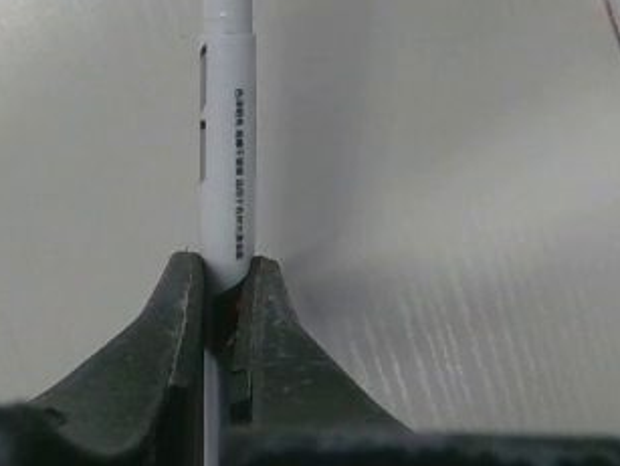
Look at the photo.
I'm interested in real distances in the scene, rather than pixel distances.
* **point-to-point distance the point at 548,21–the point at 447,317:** 77 millimetres.
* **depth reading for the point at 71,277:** 184 millimetres.
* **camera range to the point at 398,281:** 197 millimetres.
